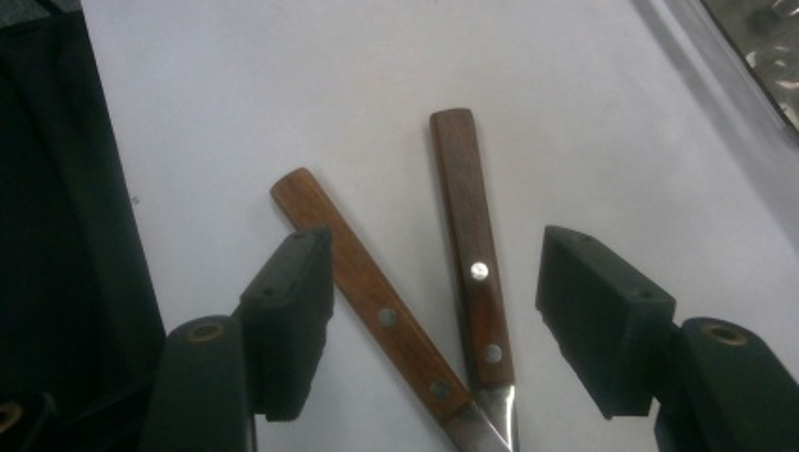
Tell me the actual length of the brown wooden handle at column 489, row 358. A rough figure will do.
96mm.
